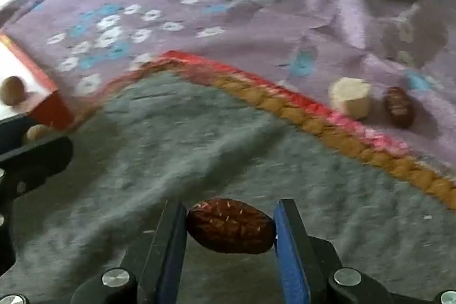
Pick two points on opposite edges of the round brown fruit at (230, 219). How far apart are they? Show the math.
Physical size ≈ 1.9 cm
Endpoints: (229, 253), (231, 199)
Apparent size = √((231 − 229)² + (253 − 199)²) = 54 px
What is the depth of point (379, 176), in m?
0.18
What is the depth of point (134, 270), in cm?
8.2
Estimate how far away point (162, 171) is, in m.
0.20
